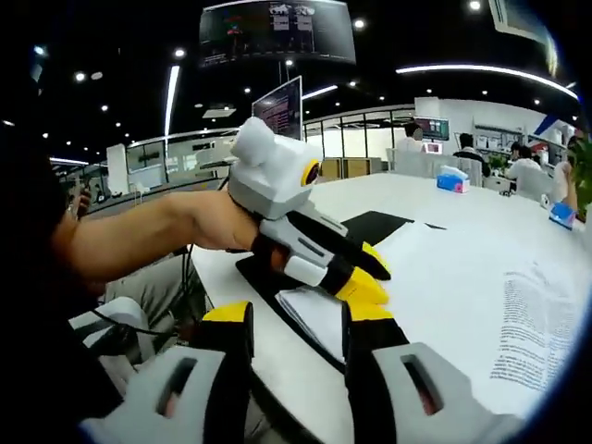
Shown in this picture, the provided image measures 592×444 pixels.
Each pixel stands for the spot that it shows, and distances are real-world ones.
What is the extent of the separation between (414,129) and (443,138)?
0.613m

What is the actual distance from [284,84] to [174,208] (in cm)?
60.1

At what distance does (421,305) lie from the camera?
0.137m

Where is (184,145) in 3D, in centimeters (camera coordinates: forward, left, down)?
(487.9, 340.3, -222.9)

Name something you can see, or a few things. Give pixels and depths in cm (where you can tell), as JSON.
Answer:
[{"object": "document", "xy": [462, 296]}, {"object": "forearm", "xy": [157, 236], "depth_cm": 16.4}]

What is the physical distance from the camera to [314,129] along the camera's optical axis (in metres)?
5.840

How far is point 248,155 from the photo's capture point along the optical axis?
0.142m

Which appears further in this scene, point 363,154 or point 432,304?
point 363,154

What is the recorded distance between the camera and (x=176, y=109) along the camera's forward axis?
3.845 m

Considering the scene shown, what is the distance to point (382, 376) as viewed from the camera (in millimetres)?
44

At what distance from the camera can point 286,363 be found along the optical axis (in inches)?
4.30

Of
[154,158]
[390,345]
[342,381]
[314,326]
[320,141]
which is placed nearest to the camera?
[390,345]

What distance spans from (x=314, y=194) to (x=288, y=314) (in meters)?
0.504

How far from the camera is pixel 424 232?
280 millimetres

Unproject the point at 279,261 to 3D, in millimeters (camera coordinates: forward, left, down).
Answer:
(156, 14, 34)

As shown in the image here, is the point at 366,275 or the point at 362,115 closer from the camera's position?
the point at 366,275

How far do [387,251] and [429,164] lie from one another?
1.105 metres

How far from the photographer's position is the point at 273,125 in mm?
645
